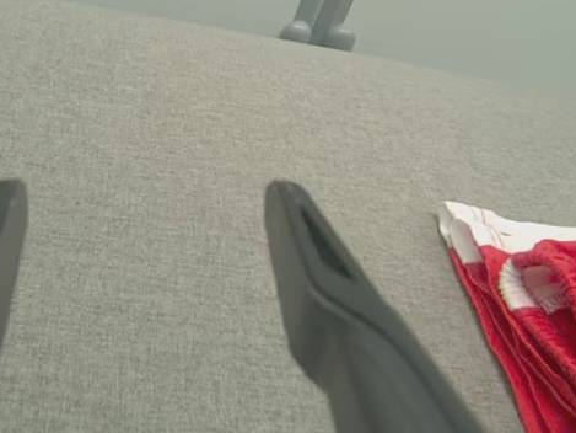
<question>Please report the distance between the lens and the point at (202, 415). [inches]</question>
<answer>roughly 7.8in</answer>
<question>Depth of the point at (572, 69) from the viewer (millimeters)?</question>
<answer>roughly 903mm</answer>
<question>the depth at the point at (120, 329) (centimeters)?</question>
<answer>roughly 20.7cm</answer>
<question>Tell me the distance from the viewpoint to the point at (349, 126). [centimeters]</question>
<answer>roughly 35.0cm</answer>
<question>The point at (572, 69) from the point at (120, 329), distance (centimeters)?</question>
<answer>roughly 85.4cm</answer>
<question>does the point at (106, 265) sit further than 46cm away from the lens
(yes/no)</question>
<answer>no</answer>
